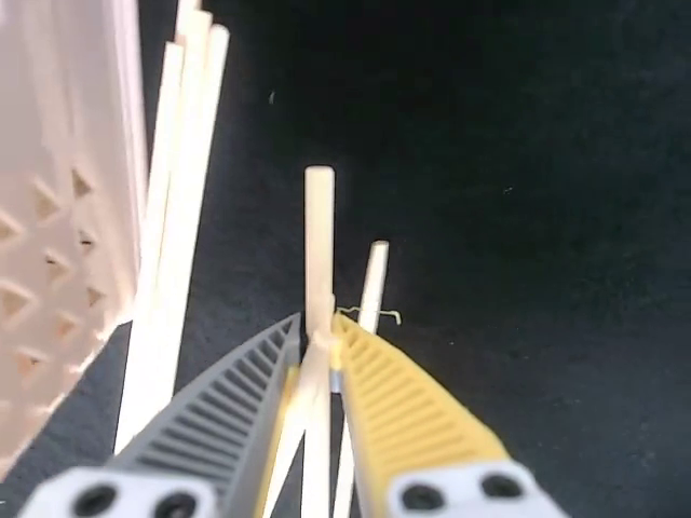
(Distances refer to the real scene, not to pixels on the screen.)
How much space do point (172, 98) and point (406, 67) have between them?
6.7 cm

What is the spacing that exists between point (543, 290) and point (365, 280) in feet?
0.194

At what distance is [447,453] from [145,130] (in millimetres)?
120

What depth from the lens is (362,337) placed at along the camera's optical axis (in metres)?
0.121

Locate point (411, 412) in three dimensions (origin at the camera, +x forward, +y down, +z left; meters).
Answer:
(0.094, 0.031, -0.015)

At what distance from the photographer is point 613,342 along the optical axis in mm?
171

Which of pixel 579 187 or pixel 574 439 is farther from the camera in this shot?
pixel 574 439

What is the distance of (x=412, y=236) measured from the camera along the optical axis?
0.515ft

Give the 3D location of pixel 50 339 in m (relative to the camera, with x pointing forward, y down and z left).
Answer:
(0.120, 0.021, 0.069)

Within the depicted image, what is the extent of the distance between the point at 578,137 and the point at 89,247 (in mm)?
141

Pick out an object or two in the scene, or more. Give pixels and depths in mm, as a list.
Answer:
- basket (54,215): 116 mm

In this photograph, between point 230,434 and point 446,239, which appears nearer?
point 230,434

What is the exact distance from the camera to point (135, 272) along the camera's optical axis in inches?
6.39

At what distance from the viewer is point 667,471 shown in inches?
7.64

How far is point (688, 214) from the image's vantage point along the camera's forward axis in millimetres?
151

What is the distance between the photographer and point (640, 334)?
16.9 cm

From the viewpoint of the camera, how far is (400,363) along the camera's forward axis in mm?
109

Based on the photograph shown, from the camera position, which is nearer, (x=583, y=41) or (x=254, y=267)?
(x=583, y=41)
